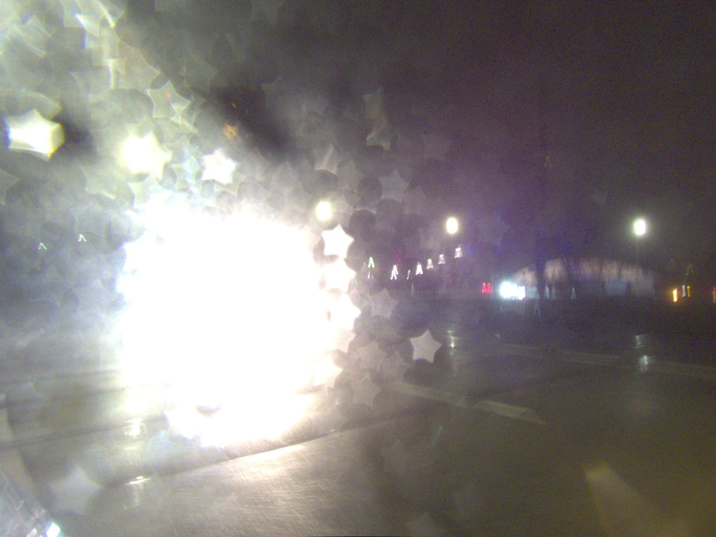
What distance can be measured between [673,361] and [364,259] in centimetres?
6243

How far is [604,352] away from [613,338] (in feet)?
8.71

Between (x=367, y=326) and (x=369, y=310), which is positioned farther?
(x=369, y=310)

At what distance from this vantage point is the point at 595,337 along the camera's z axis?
1151cm

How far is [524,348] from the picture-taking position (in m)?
9.70

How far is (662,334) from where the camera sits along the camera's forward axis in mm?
12072

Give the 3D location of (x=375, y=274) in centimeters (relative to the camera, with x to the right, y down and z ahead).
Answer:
(278, 93, 6999)

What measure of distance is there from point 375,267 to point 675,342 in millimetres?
59669

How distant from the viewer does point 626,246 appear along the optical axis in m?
78.5

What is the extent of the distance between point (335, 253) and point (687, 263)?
51545 millimetres

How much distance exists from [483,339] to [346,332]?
3.88 metres

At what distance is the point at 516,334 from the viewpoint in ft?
39.8

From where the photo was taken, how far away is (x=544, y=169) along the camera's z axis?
16.5m

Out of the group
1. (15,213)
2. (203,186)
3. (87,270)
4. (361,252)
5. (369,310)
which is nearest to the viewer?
(203,186)

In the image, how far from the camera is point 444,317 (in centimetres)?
1731

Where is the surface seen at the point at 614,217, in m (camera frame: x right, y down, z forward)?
(45.05, -8.64, 77.89)

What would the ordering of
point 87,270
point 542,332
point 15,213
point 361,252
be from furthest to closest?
point 361,252 > point 87,270 > point 15,213 > point 542,332

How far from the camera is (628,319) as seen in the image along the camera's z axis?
54.6 ft

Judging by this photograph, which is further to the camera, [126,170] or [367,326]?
[126,170]

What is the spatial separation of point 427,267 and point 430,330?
64.1 m

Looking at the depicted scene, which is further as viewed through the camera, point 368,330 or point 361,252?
point 361,252

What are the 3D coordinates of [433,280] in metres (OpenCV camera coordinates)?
(13.05, 1.98, 76.56)

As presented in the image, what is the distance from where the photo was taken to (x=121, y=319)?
58.0 feet
